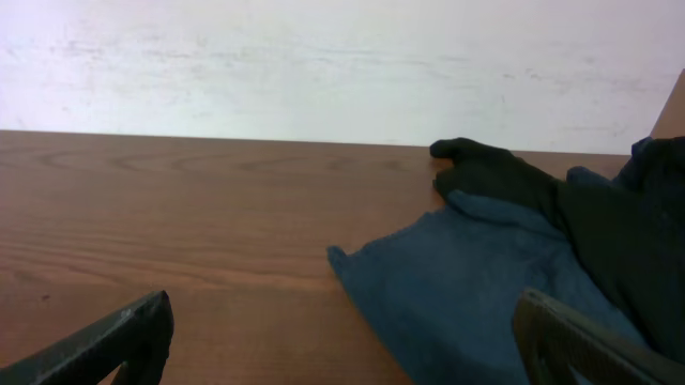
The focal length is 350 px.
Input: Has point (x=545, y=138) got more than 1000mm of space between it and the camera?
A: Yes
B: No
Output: B
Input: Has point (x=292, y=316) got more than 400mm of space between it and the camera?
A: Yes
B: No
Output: B
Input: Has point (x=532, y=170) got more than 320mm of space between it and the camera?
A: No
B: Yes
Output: B
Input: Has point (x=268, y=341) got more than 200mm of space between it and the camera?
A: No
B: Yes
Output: B
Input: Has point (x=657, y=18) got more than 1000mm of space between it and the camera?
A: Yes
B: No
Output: B
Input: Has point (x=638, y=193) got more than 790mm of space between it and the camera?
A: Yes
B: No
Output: B
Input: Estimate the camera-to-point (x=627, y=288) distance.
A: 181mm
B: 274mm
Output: B
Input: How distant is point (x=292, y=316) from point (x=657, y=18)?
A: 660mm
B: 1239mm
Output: A
